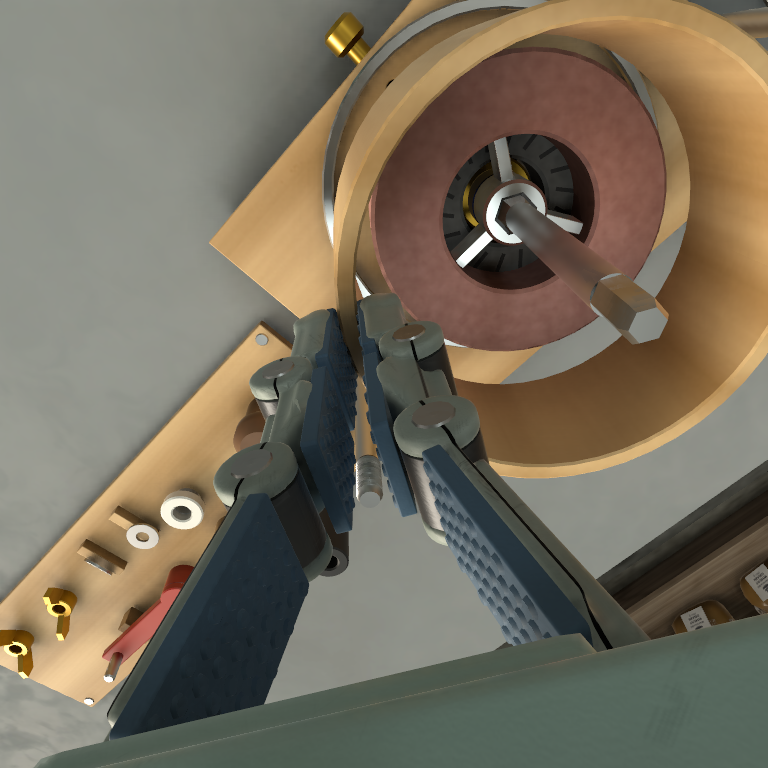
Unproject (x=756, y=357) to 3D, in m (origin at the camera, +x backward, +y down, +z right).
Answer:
(-0.195, -0.009, 0.120)

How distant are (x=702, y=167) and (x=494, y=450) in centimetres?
12.7

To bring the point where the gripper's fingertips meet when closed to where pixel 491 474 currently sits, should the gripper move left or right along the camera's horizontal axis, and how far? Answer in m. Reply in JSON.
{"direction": "right", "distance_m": 0.026}

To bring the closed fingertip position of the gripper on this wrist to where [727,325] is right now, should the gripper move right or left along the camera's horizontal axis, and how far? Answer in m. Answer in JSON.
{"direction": "right", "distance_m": 0.125}

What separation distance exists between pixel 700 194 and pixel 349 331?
14.6 centimetres

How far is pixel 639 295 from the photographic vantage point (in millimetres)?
136

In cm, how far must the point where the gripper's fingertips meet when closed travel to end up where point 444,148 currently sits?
10.1

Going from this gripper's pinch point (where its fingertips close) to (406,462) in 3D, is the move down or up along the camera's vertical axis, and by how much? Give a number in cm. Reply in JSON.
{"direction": "down", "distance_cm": 2.0}

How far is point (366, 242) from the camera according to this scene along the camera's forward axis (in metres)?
0.289

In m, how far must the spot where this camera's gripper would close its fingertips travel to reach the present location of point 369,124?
0.076

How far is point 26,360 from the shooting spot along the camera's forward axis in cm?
37.3

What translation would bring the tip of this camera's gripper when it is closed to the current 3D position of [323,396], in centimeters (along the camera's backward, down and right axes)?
(3.7, 0.8, -0.6)

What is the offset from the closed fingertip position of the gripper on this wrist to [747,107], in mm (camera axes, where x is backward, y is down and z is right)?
(-2, -74, 111)

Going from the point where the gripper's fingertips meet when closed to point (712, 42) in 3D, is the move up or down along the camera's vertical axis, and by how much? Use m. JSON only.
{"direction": "up", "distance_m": 0.081}

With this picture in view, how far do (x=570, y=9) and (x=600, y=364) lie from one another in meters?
0.142

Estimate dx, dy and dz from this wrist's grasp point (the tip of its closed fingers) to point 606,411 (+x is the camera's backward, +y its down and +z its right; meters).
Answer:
(-0.058, 0.016, 0.092)

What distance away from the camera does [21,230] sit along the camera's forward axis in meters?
0.337

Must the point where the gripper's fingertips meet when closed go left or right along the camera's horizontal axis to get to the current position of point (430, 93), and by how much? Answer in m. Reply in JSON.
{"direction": "right", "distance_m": 0.019}

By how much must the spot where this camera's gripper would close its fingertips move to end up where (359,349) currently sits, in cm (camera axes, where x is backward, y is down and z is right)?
(-1.2, -0.5, 0.0)

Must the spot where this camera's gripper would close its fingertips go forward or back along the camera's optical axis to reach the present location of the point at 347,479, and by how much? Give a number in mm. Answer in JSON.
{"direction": "back", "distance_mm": 35}
